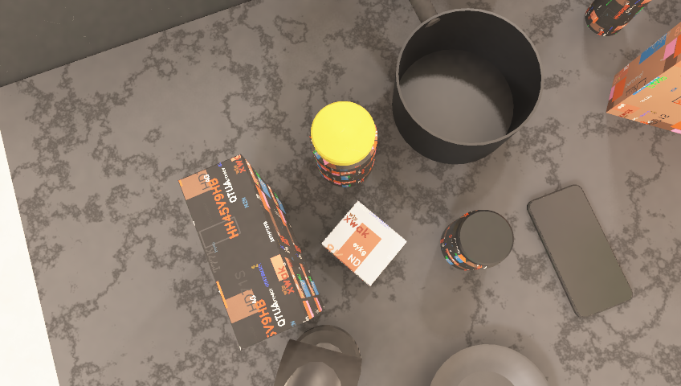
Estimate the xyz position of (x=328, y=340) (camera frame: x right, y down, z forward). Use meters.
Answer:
(-0.014, 0.173, 0.562)

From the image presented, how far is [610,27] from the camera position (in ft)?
2.082

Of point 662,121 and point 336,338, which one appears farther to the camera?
point 662,121

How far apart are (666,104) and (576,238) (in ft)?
0.627

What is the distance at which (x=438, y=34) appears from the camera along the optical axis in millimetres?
615

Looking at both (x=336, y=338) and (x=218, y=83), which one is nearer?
(x=336, y=338)

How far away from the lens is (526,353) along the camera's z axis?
1.921 ft

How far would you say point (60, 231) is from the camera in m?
0.632

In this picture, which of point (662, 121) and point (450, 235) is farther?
point (662, 121)

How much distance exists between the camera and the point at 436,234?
616 mm

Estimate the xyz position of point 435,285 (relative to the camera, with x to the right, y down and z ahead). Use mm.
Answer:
(120, 116, 604)

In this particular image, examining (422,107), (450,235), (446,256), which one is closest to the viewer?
(450,235)

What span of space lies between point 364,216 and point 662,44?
1.281 feet

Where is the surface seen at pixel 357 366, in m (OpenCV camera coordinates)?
(0.016, 0.157, 0.436)

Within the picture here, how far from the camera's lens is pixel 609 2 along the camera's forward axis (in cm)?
60.2

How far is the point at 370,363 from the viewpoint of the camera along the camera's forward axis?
58.9 centimetres

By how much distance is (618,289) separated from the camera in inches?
23.16

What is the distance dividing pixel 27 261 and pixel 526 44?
4.934ft

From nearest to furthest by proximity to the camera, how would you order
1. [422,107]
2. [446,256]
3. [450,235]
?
[450,235]
[446,256]
[422,107]

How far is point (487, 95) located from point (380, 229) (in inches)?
9.32

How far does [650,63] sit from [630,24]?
0.143 m

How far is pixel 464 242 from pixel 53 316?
519 mm

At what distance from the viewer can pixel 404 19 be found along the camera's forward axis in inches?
26.56
